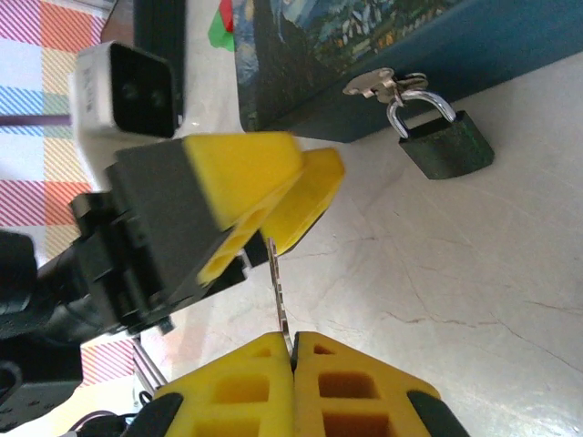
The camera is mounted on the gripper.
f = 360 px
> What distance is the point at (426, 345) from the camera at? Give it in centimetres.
I'd estimate 19.3cm.
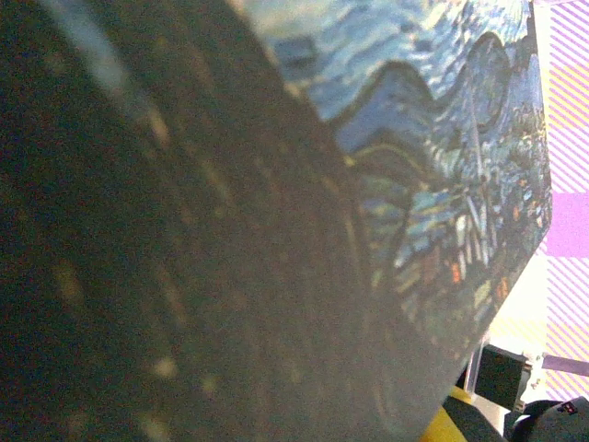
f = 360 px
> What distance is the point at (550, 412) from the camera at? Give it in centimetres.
I'd estimate 20.6cm.
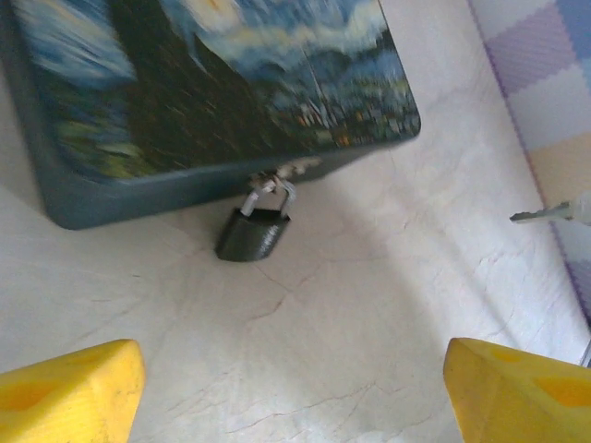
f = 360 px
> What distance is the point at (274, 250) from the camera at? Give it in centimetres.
I'd estimate 21.2cm.
